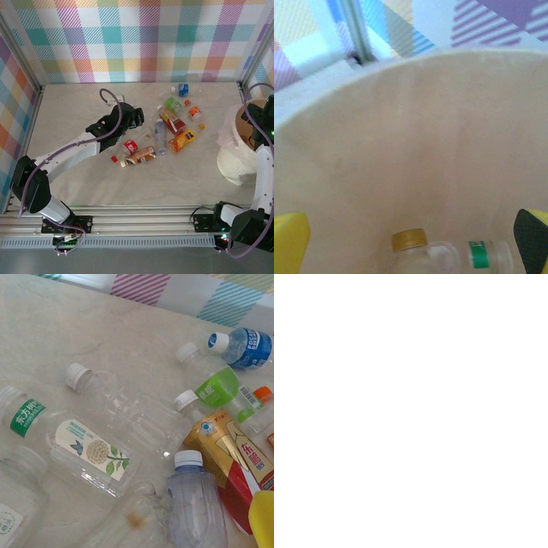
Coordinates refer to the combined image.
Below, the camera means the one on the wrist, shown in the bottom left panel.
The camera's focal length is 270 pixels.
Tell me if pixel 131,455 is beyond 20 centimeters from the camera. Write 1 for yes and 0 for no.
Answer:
1
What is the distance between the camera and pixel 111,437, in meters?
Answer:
Estimated at 0.284 meters.
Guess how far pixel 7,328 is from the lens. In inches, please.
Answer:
I'd say 14.1 inches.
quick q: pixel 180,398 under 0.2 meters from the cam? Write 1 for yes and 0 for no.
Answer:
0
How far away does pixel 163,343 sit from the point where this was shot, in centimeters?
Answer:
Approximately 45.7 centimeters.
